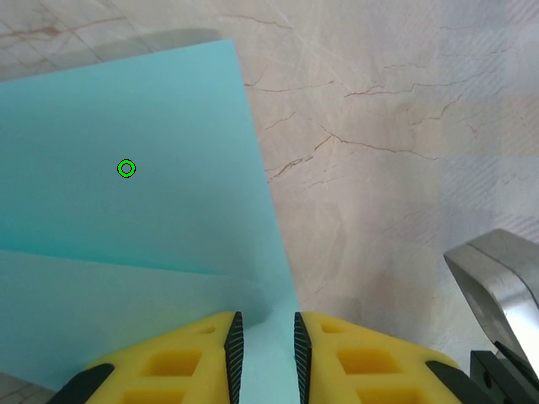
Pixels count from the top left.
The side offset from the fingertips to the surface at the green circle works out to 3.0 centimeters left.
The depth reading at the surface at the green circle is 7.1 centimeters.
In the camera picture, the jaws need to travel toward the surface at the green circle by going up.
